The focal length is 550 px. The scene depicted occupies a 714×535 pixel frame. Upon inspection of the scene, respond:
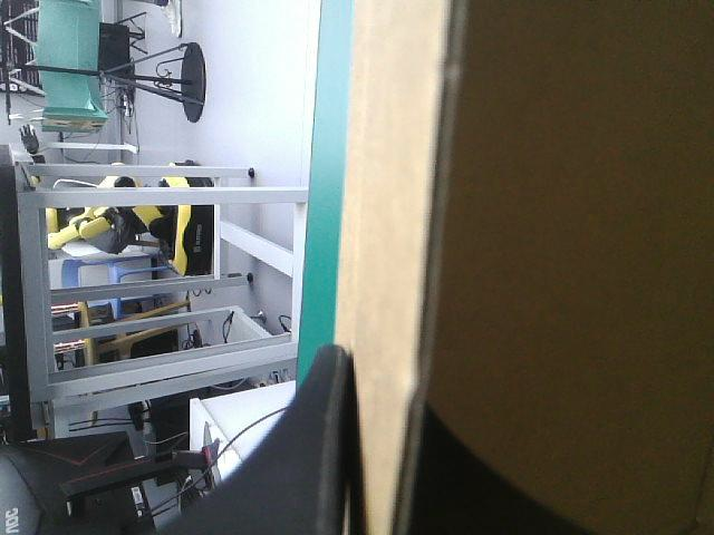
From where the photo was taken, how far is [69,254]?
393.2 centimetres

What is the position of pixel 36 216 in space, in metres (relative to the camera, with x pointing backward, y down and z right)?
(-1.662, -0.069, -0.941)

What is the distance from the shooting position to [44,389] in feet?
5.537

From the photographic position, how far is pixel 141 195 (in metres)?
1.940

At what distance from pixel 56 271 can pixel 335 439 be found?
14.184 ft

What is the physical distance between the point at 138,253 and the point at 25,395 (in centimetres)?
265.9

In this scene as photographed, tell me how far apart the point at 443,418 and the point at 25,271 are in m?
1.814

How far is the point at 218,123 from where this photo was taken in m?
3.530

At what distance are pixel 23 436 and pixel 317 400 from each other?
6.096 ft

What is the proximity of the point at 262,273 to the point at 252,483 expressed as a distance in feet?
10.478

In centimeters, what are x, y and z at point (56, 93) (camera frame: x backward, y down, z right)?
(-320.3, -84.5, -169.8)

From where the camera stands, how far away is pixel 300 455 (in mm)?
76

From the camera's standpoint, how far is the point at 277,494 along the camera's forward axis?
66mm

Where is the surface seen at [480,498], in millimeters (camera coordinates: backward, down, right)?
(-65, 30, 15)

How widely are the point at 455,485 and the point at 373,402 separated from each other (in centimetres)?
2.6

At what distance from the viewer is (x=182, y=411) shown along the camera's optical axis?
113.14 inches

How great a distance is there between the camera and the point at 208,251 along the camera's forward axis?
3600 millimetres

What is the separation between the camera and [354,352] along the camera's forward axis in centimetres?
10.8
